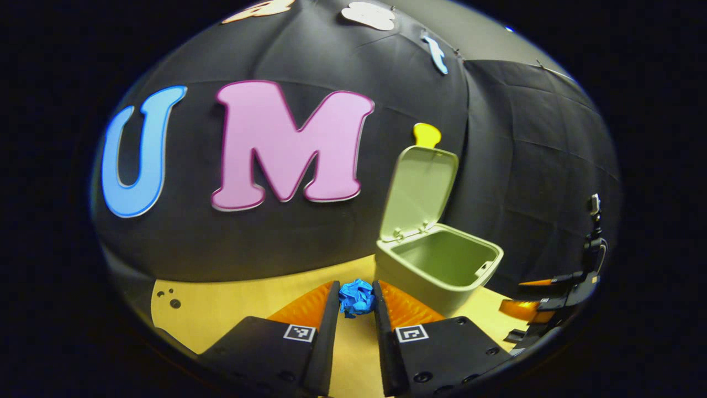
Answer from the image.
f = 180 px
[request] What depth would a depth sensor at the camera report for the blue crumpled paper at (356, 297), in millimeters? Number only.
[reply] 114
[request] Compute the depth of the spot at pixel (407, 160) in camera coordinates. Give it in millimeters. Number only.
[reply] 266
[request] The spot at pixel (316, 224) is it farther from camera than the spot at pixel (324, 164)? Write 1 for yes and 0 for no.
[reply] 1
